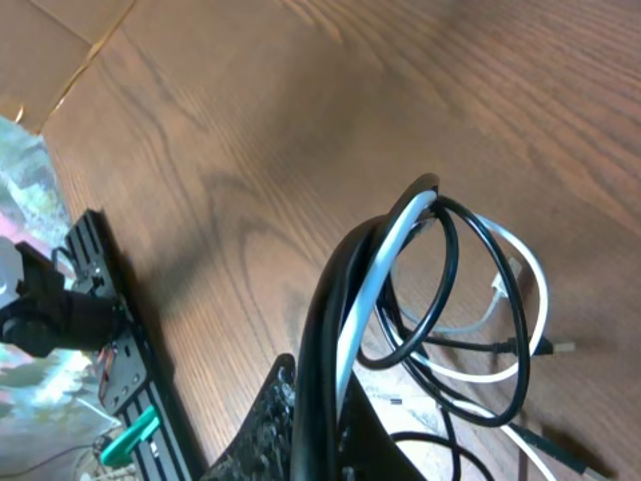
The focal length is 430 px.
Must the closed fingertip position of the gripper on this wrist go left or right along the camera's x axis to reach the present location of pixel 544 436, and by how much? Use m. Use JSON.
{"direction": "right", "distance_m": 0.146}

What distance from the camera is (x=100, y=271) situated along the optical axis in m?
0.532

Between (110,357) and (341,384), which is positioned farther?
(110,357)

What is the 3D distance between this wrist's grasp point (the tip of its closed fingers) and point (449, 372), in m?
0.248

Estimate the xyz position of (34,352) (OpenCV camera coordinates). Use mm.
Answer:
(-273, 106, 398)

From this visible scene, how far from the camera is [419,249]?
360 millimetres

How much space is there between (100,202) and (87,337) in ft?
0.864

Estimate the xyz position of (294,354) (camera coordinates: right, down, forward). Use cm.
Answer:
(-2.3, 10.2, 38.6)

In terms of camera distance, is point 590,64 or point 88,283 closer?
point 590,64

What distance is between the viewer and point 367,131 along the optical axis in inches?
16.65

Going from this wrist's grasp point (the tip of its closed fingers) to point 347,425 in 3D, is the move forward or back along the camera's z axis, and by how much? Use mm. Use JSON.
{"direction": "back", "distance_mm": 30}

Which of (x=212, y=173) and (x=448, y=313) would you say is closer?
(x=448, y=313)

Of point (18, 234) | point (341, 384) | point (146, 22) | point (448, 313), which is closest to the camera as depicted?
point (341, 384)

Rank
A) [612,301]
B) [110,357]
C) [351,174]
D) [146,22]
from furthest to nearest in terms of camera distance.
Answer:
[146,22] → [110,357] → [351,174] → [612,301]

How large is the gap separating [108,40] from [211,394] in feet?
2.346

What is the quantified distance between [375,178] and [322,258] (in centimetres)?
8.9

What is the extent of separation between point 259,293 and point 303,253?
61 millimetres

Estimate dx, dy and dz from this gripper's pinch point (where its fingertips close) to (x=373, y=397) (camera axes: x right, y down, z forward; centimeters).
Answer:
(4.6, 8.8, 24.5)

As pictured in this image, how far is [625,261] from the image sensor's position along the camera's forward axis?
286 millimetres

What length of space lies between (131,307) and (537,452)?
0.427m

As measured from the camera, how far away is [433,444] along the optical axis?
1.011 ft

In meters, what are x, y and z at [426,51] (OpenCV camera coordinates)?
(0.102, -0.181, 0.418)

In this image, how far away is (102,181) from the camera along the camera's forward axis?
2.136ft

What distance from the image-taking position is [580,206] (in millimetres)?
309

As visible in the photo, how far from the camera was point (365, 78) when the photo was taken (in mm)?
446

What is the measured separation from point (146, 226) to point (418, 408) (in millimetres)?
407

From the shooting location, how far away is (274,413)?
0.226 feet
